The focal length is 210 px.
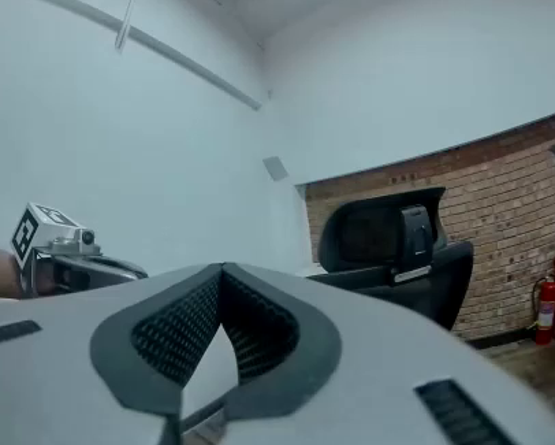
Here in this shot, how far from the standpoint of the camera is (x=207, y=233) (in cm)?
113.1

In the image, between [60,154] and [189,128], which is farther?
[189,128]

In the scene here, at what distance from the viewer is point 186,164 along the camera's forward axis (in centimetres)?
101.8

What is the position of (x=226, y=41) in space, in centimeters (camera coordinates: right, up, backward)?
(-37.4, 155.1, -131.7)

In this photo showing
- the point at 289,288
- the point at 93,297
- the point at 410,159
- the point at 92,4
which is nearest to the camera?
the point at 93,297

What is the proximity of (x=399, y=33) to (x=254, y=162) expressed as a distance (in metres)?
1.668

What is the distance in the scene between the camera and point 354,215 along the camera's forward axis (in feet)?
1.546

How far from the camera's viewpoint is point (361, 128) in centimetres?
151.4

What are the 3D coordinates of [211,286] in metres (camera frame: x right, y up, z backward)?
(-0.031, -0.032, -0.099)

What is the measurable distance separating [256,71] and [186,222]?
64.80 inches

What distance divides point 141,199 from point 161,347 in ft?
3.030

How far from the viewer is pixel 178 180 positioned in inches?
38.27

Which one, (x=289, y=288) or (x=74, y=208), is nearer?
(x=289, y=288)

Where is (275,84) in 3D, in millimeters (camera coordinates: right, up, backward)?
(37, 1366, -1793)

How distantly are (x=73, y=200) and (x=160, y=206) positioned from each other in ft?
1.301

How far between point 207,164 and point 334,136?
1.073 meters

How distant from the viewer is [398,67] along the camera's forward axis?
4.254 feet

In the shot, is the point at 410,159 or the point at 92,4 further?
the point at 410,159

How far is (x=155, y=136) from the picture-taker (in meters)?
0.842

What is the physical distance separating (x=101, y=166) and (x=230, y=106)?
1.083 meters

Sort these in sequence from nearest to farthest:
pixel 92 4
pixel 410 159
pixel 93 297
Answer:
pixel 93 297 < pixel 92 4 < pixel 410 159

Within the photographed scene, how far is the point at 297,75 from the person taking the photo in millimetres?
1679

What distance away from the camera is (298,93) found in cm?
169.8
